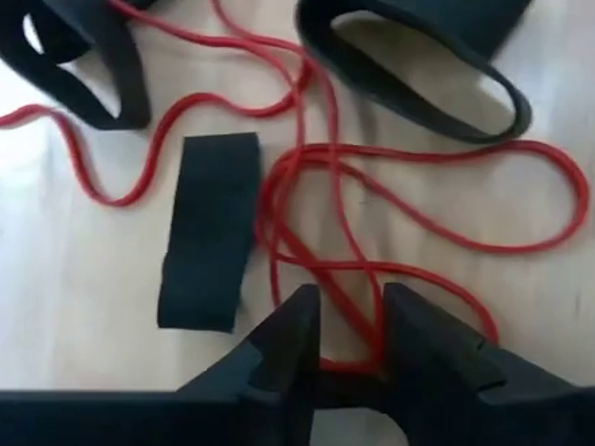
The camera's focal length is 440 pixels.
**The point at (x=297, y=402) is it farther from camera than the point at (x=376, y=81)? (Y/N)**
N

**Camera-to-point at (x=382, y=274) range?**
11 centimeters

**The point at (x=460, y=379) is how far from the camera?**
6 centimeters

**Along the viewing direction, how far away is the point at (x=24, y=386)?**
14 centimeters

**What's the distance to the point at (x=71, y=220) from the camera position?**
14 centimeters

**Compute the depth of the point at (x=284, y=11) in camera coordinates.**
12 centimeters

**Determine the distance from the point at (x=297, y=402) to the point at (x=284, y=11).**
10 centimeters

